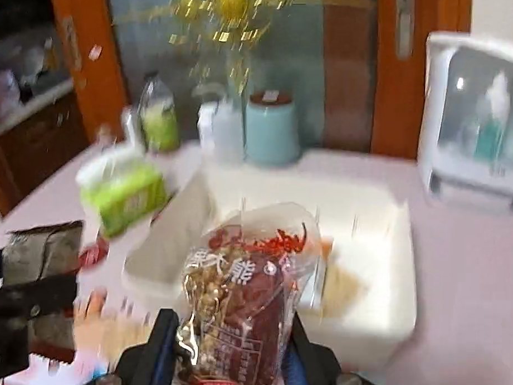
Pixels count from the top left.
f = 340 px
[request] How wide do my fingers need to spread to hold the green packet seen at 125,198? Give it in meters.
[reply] Somewhere near 0.087 meters.
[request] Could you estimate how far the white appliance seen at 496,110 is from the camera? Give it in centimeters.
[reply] It's 40.4 centimeters away.
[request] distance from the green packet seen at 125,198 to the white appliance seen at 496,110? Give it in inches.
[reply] It's about 25.4 inches.
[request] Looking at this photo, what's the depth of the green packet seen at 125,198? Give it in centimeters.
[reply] Estimated at 54.5 centimeters.
